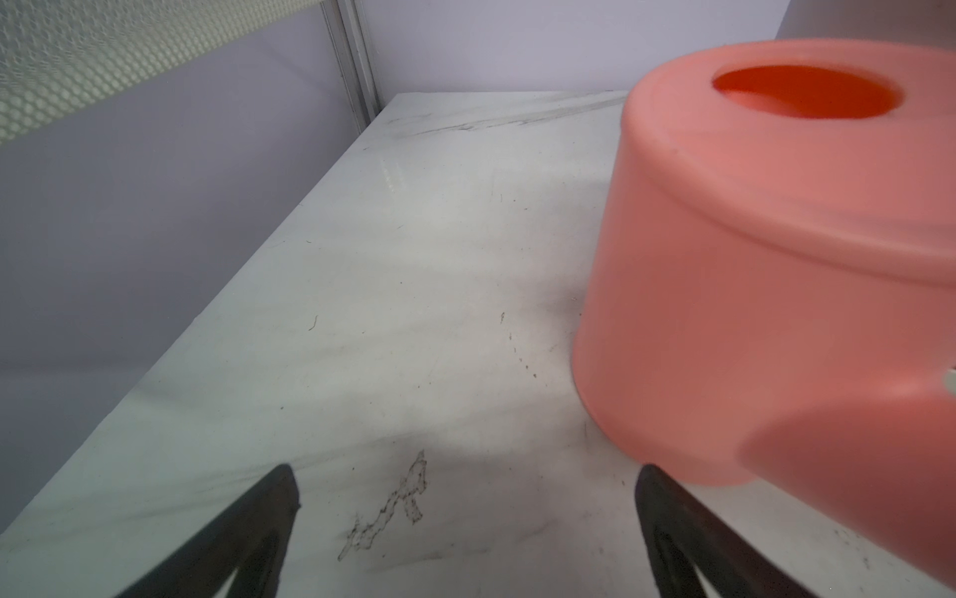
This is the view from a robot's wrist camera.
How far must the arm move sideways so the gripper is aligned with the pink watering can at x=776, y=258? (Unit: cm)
Roughly 5.5 centimetres right.
